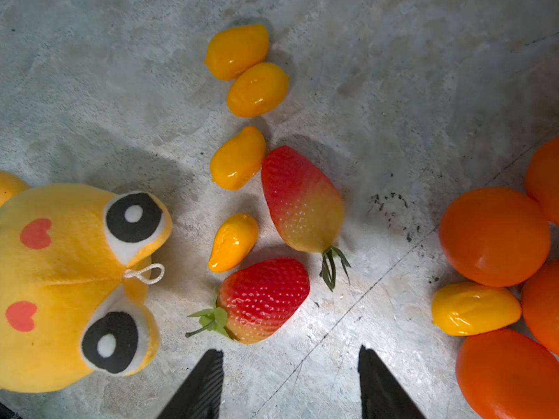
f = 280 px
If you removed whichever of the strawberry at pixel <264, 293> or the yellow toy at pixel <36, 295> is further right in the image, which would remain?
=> The yellow toy.
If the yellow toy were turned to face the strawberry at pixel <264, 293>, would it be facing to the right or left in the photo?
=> Right.
